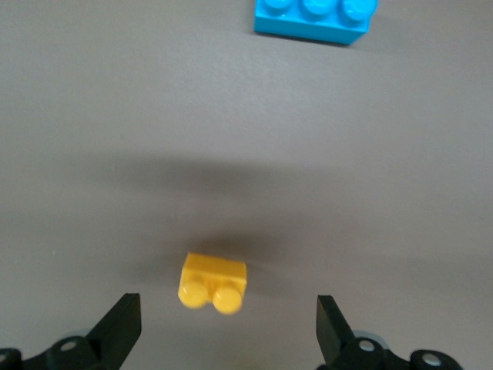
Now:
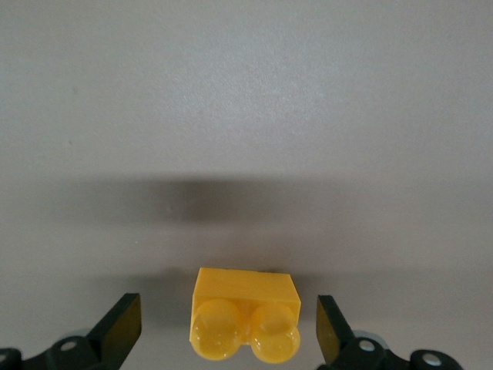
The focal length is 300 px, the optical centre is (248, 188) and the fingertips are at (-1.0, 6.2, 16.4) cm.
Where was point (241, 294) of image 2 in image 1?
[213, 273]
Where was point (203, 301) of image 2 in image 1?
[189, 274]
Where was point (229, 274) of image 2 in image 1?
[207, 260]
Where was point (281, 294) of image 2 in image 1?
[237, 275]
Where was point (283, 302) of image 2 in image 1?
[237, 279]
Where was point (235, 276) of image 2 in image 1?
[211, 261]
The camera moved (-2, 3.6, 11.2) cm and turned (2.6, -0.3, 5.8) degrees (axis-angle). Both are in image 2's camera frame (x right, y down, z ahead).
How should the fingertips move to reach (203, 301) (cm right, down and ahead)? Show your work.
Match in image 1: (189, 274)
Lens distortion: small
With the camera's turn undone = (189, 274) rotated by (-2.6, 0.3, -5.8) degrees = (200, 294)
Disparity in y = 294 - 301 = -7 px, too small to triangulate
Estimated depth ≈ 16.6 cm
Right of the camera = (x - centre x) · depth / focal length = (203 - 248) · 16.6 / 300 = -2.5 cm
Down from the camera = (y - centre y) · depth / focal length = (301 - 188) · 16.6 / 300 = 6.3 cm
From the fingertips = (right, down, depth) - fingertips = (-2.5, 6.3, 16.6) - (-1.0, 6.2, 16.4) = (-1.5, 0.1, 0.2) cm
Would the fingertips close on that exact spot? yes
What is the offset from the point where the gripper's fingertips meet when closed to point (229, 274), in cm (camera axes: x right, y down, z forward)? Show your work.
Match in image 1: (207, 260)
Lens distortion: small
With the camera's turn undone = (207, 260) rotated by (-2.6, 0.3, -5.8) degrees = (216, 278)
Disparity in x = 216 - 229 = -13 px
Pixels from centre = 216 - 248 = -32 px
Depth = (focal length · move right - pixels from centre · move ahead) / disparity = (300 · (-2) - (-32) · 11.2) / (-13) = (-600 - (-358.4)) / (-13) = -241.6 / (-13) = 18.6 cm
Right of the camera = (x - centre x) · depth / focal length = (229 - 248) · 18.6 / 300 = -1.2 cm
Down from the camera = (y - centre y) · depth / focal length = (274 - 188) · 18.6 / 300 = 5.3 cm
From the fingertips = (right, down, depth) - fingertips = (-1.2, 5.3, 18.6) - (-1.0, 6.2, 16.4) = (-0.2, -0.9, 2.2) cm
Would the fingertips close on that exact spot? no
